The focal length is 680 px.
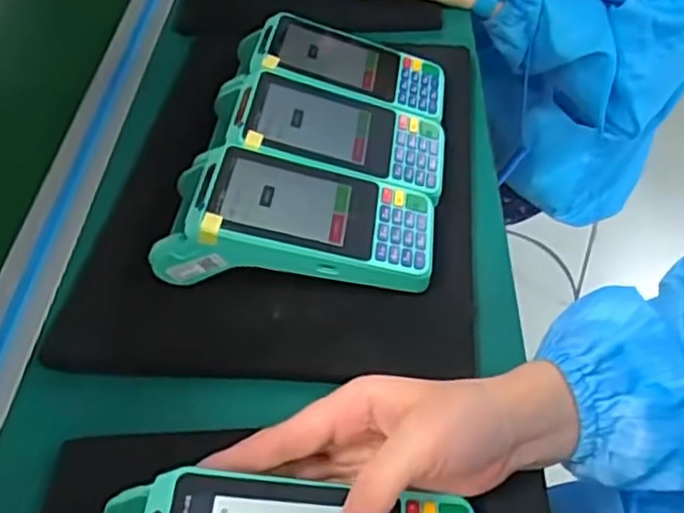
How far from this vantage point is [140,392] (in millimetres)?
419

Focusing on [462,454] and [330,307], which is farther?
[330,307]

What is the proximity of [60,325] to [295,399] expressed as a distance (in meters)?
0.155

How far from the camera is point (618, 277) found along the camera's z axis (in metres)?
2.141

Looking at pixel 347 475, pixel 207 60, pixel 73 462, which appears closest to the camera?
pixel 347 475

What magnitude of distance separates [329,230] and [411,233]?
53 mm

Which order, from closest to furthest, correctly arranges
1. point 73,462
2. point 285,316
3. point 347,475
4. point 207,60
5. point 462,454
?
point 462,454 < point 347,475 < point 73,462 < point 285,316 < point 207,60

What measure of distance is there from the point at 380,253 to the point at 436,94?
17.2 cm

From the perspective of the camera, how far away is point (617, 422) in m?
0.341

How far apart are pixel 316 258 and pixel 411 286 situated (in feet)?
0.206

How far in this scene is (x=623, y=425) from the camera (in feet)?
1.119

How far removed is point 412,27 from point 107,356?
407 millimetres

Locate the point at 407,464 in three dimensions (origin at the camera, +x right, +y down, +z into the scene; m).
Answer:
(0.030, 0.092, 0.308)

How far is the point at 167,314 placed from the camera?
17.36 inches

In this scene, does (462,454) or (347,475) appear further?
(347,475)

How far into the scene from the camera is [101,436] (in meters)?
0.399

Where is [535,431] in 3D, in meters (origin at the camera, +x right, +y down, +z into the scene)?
(0.096, 0.086, 0.335)

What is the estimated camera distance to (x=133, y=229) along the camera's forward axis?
503mm

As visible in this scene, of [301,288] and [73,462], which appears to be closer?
[73,462]

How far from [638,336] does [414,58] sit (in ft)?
1.025

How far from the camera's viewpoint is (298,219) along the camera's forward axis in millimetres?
433

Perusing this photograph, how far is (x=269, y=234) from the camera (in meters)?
0.417

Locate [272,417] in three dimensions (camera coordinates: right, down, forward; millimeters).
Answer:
(-36, 89, 398)
